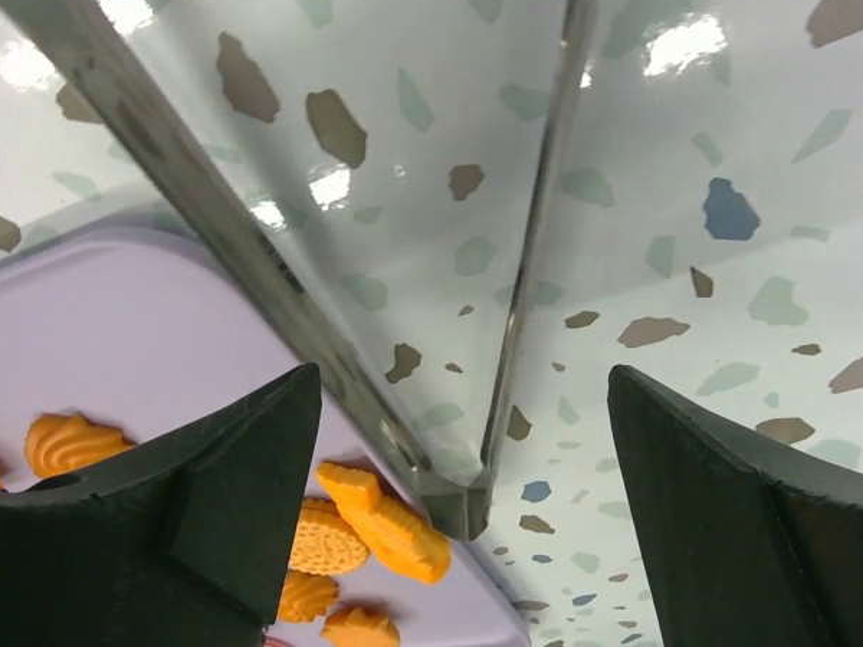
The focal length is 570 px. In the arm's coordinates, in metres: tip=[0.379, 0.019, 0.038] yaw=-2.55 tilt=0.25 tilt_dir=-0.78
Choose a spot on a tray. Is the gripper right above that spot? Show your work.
Tray: at (122, 327)
Where the gripper would land: (469, 310)
Error right in the image ~ -0.110 m
Error up in the image ~ -0.008 m
Image right, in the arm's axes = (cos(yaw), sin(yaw)) = (cos(-2.55), sin(-2.55)) = (-0.830, -0.558)
Image up, in the arm's axes = (-sin(yaw), cos(yaw)) = (0.558, -0.830)
Move = error right * image right + error up * image up = -0.110 * (-0.830, -0.558) + (-0.008) * (0.558, -0.830) = (0.087, 0.068) m
Target = tip + move = (0.379, 0.019) + (0.087, 0.068) = (0.466, 0.087) m
Distance to move = sqrt(0.087**2 + 0.068**2) = 0.110 m
Lined up (within 0.02 m)? 0.110 >= 0.02, so no
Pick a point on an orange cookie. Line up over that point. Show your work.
Orange cookie: at (357, 626)
Where the gripper would land: (469, 310)
Error right in the image ~ -0.057 m
Error up in the image ~ -0.199 m
Image right, in the arm's axes = (cos(yaw), sin(yaw)) = (cos(-2.55), sin(-2.55)) = (-0.830, -0.558)
Image up, in the arm's axes = (-sin(yaw), cos(yaw)) = (0.558, -0.830)
Move = error right * image right + error up * image up = -0.057 * (-0.830, -0.558) + (-0.199) * (0.558, -0.830) = (-0.064, 0.197) m
Target = tip + move = (0.379, 0.019) + (-0.064, 0.197) = (0.315, 0.216) m
Distance to move = sqrt((-0.064)**2 + 0.197**2) = 0.207 m
Already lined up (within 0.02 m)? 0.207 >= 0.02, so no
